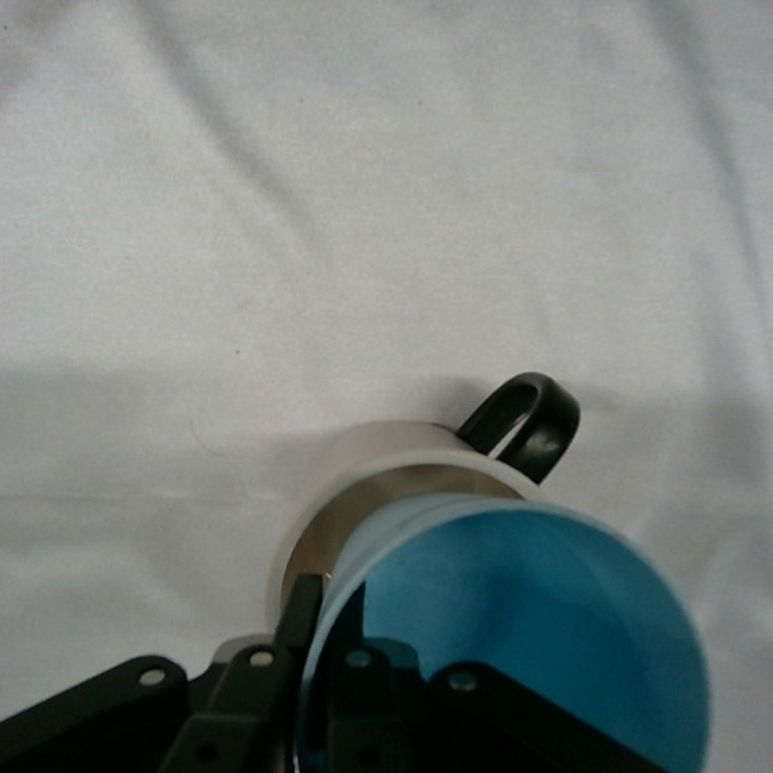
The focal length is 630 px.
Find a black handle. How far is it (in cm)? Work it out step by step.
Pixel: (533, 403)
Edge pixels: (498, 460), (553, 380)
Apparent size = sqrt((553 - 498)**2 + (460 - 380)**2) = 97 px
Physical size ~ 3.4 cm
Depth = focal length * physical size / apparent size = 630 * 3.4 / 97 = 22.1 cm
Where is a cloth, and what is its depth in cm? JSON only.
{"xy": [165, 242], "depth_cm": 25.1}
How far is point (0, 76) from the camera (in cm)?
24.2
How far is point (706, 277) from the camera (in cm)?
26.2
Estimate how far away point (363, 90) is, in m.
0.248
